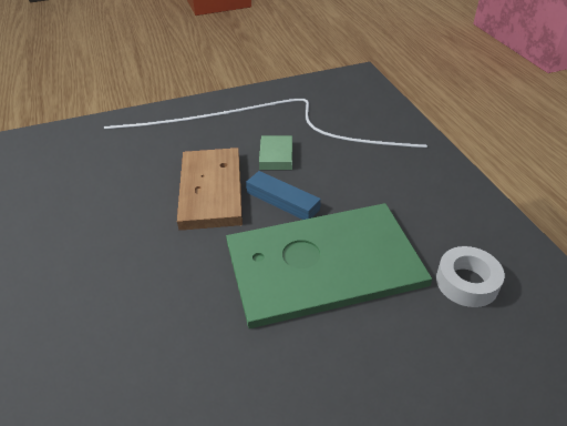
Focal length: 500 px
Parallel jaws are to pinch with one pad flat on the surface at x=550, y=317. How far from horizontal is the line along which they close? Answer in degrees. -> 90
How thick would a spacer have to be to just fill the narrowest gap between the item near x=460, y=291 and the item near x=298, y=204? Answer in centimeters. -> 13.6
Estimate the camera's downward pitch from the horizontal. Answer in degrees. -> 43
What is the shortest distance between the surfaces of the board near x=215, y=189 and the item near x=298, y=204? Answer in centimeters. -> 0.7
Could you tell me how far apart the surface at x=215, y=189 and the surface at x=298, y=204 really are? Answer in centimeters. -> 9.4
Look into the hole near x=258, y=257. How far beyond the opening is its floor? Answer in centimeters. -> 0.4
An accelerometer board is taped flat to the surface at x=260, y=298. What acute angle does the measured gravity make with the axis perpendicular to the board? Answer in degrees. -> 0
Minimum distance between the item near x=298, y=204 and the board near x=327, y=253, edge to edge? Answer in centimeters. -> 0.5
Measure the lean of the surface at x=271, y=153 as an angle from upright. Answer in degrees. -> 90
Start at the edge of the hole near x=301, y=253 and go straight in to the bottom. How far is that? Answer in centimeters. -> 0.3
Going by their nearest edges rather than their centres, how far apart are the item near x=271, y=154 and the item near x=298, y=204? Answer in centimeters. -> 2.1
